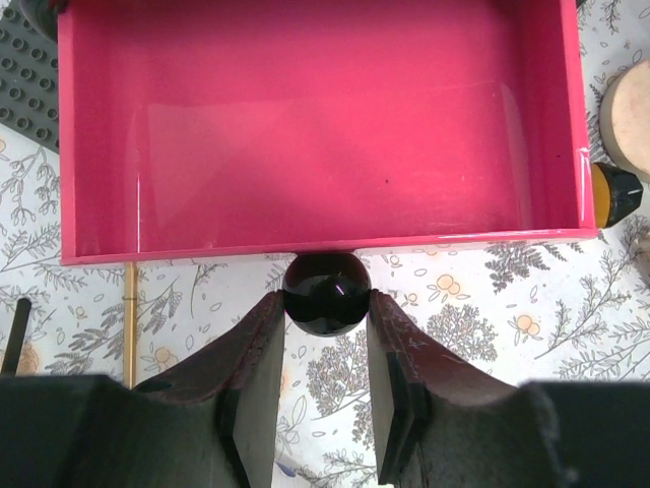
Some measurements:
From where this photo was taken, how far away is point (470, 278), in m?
0.295
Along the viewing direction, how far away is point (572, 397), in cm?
3.2
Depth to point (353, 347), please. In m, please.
0.298
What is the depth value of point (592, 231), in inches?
5.4
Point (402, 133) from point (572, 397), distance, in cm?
15.6
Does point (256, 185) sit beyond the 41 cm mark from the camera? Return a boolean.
False
